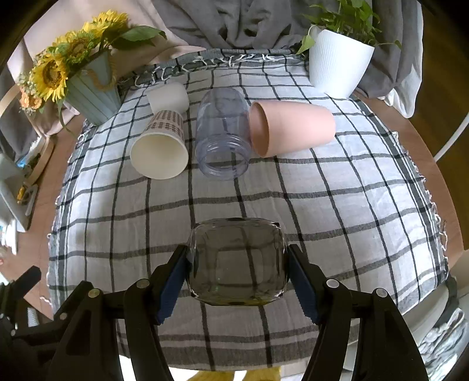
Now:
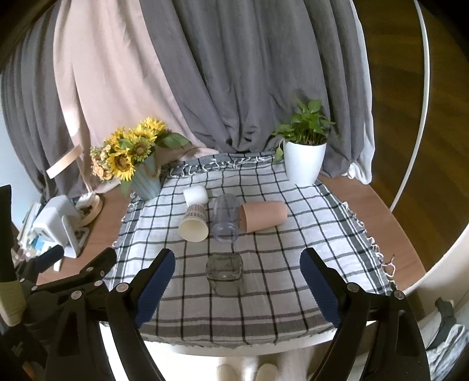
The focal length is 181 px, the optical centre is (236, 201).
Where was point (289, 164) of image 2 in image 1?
[318, 62]
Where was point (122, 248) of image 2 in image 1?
[63, 205]
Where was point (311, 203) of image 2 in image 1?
[354, 122]
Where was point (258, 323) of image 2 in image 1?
[294, 342]
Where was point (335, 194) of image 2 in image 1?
[380, 118]
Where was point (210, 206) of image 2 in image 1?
[192, 115]
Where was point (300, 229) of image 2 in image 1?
[349, 159]
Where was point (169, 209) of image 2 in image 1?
[127, 129]
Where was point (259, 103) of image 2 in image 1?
out of view
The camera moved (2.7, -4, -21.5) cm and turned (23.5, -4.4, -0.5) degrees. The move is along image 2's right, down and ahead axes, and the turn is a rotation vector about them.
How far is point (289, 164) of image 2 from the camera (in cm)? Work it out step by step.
Match in image 1: (318, 62)
Lens distortion: too large to triangulate
Estimated depth: about 54.7 cm
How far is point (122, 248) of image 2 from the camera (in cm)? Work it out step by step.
Match in image 1: (63, 205)
Lens distortion: too large to triangulate
Estimated depth: about 44.0 cm
